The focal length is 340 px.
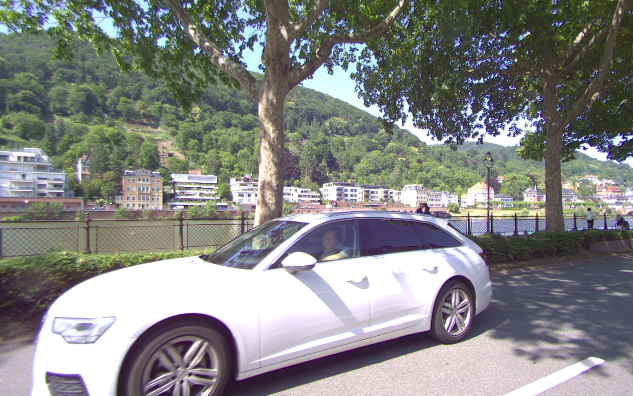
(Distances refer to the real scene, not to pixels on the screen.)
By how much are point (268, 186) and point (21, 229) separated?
6.83 meters

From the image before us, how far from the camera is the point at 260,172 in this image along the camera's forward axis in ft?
26.9

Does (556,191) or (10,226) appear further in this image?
(556,191)

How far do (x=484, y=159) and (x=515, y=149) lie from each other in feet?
52.0

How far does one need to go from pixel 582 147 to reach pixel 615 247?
1782cm

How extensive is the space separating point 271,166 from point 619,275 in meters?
8.40

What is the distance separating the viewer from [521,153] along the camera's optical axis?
1043 inches

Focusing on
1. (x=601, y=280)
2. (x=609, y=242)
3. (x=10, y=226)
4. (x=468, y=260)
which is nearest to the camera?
(x=468, y=260)

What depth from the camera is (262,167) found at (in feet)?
26.8

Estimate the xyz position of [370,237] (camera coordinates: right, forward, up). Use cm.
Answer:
(62, 387, -44)

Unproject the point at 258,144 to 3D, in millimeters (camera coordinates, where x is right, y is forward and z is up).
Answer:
(-1397, 8218, 1228)

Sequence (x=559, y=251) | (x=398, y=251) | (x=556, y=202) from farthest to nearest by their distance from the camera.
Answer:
1. (x=556, y=202)
2. (x=559, y=251)
3. (x=398, y=251)

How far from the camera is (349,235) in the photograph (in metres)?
3.44

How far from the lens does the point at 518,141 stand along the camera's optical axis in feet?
90.4

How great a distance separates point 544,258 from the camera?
992 centimetres

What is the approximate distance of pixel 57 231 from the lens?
9.48 metres

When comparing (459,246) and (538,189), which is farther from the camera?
(538,189)

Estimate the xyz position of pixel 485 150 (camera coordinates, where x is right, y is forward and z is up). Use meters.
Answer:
(7.55, 15.06, 2.02)

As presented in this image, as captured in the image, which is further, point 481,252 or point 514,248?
point 514,248

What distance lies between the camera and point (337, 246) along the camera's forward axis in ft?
11.0

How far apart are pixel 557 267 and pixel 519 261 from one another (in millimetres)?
896

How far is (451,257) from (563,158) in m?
32.7

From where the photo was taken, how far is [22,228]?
9138 millimetres
